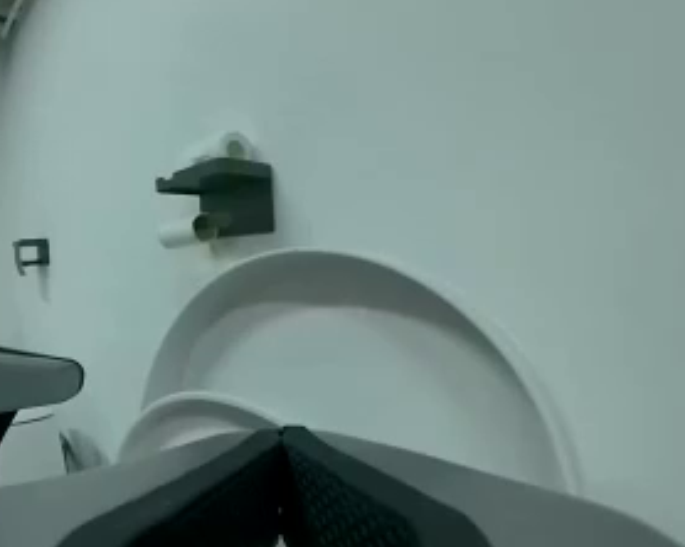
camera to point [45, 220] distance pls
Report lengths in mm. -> ~1085 mm
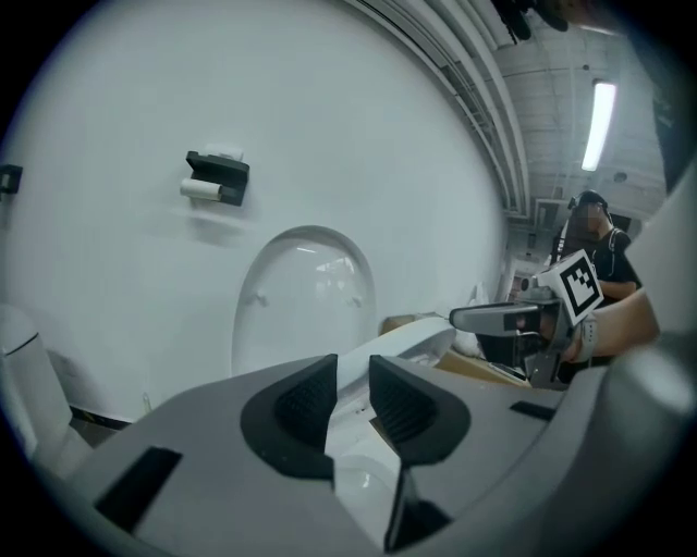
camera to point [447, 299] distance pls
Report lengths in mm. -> ~1301 mm
